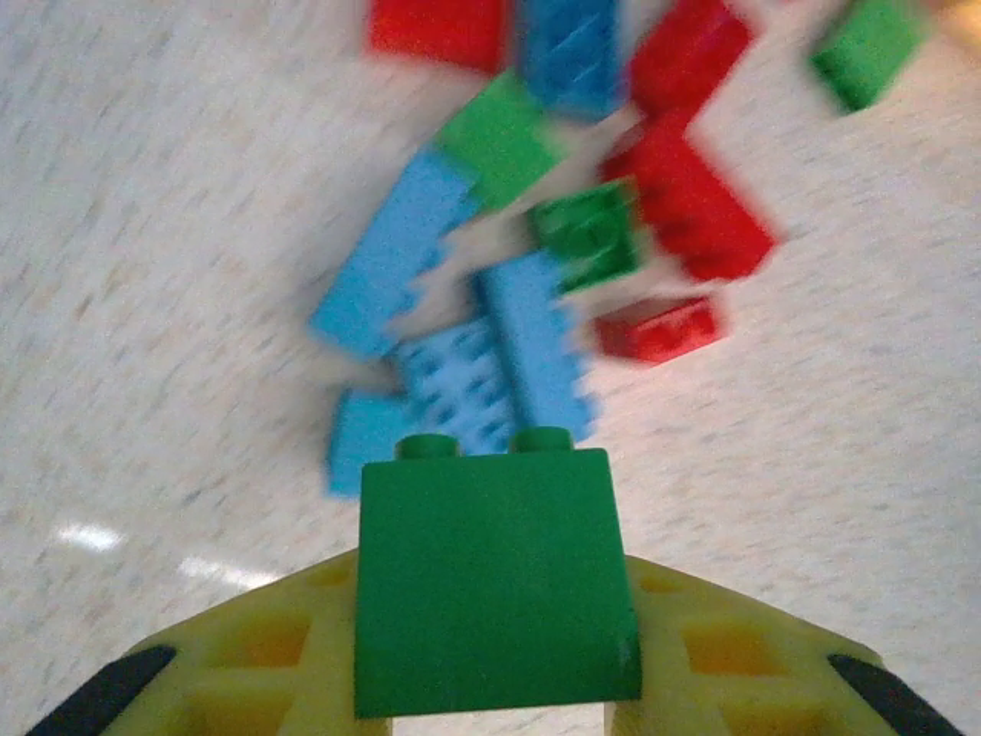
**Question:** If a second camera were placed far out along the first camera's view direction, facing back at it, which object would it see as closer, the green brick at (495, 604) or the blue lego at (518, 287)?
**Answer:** the blue lego

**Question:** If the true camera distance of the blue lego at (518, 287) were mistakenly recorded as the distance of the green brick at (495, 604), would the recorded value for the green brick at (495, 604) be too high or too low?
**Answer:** too high

